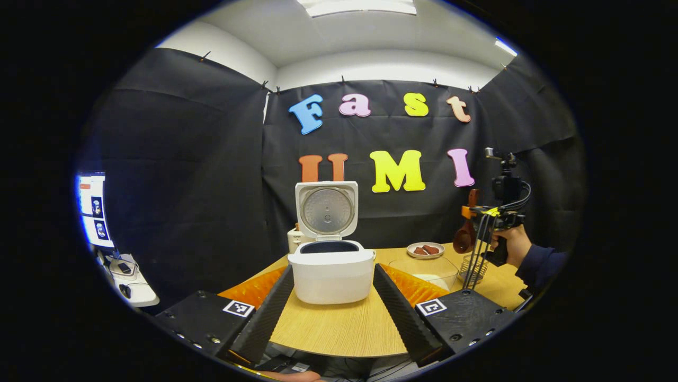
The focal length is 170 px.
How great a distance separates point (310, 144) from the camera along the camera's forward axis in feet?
3.491

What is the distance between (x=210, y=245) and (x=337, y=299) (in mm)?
729

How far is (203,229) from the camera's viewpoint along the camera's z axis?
0.639 meters

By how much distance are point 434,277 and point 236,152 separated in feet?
3.944

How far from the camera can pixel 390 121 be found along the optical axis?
100.4 cm

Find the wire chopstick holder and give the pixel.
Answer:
(473, 268)

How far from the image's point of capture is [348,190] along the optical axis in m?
0.605

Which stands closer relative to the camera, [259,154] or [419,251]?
[419,251]

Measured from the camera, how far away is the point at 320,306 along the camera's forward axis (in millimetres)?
376

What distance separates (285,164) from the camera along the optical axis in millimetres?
1060

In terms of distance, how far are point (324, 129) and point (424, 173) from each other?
72.8 cm

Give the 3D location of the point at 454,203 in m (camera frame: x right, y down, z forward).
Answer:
(0.729, 0.071, 0.882)

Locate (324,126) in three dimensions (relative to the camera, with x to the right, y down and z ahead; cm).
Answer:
(-9.0, -51.7, 106.1)

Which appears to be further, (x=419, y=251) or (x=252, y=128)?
(x=252, y=128)

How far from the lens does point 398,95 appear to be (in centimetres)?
98.1

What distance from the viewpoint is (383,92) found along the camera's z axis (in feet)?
3.316

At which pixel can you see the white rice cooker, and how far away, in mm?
(331, 276), 349 mm

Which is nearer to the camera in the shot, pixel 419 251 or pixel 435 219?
pixel 419 251

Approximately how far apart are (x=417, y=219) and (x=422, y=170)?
1.145 feet
